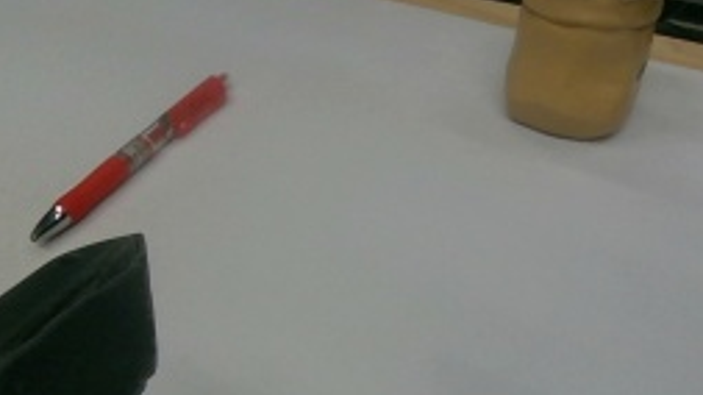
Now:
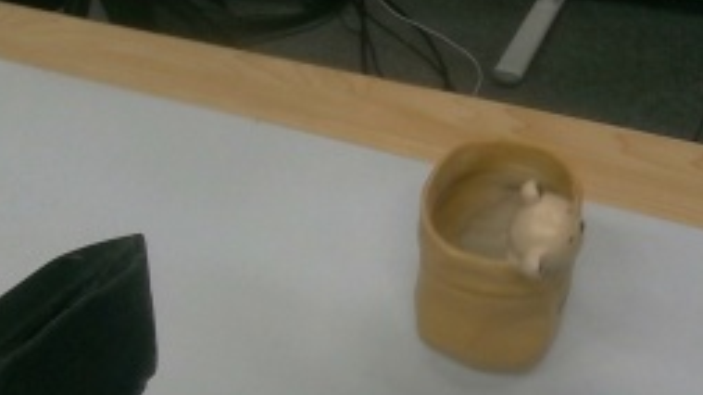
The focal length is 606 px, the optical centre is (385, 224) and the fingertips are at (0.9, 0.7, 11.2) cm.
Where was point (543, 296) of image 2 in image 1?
[633, 35]
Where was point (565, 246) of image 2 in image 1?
out of view
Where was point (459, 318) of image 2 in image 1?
[556, 61]
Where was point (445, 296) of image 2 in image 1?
[546, 36]
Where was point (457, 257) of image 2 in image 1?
out of view
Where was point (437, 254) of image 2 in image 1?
out of view
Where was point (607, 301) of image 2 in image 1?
[671, 112]
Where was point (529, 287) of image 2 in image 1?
[625, 16]
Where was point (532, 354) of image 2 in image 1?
[613, 113]
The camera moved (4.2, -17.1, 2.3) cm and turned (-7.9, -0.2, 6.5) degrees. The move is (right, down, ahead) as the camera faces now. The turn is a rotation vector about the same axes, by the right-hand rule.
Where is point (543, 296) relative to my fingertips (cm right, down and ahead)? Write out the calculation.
Match in image 1: (633, 35)
Lens distortion: small
Corrected for the turn = (633, 35) rotated by (7.9, 0.2, -6.5) degrees = (621, -91)
Parallax in y = -91 - 296 = -387 px
Pixels from centre = -91 - 224 = -315 px
Depth = (focal length * move down - pixels from centre * move ahead) / parallax = (606 * (-17.1) - (-315) * 2.3) / (-387) = (-10362.6 - (-724.5)) / (-387) = -9638.1 / (-387) = 24.9 cm
Right of the camera = (x - centre x) * depth / focal length = (543 - 385) * 24.9 / 606 = 6.5 cm
Down from the camera = (y - centre y) * depth / focal length = (296 - 224) * 24.9 / 606 = 3.0 cm
Offset = (right, down, depth) - fingertips = (6.5, 3.0, 24.9) - (0.9, 0.7, 11.2) = (5.6, 2.3, 13.7) cm
Between the fingers? no
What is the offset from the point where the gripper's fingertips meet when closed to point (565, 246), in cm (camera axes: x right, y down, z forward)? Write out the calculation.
Match in image 1: out of view, so can't triangulate
Depth by eye ≈ 22.2 cm
Right of the camera = (x - centre x) * depth / focal length = (565 - 385) * 22.2 / 606 = 6.6 cm
Down from the camera = (y - centre y) * depth / focal length = (246 - 224) * 22.2 / 606 = 0.8 cm
Offset = (right, down, depth) - fingertips = (6.6, 0.8, 22.2) - (0.9, 0.7, 11.2) = (5.7, 0.1, 11.0) cm
Between the fingers? no
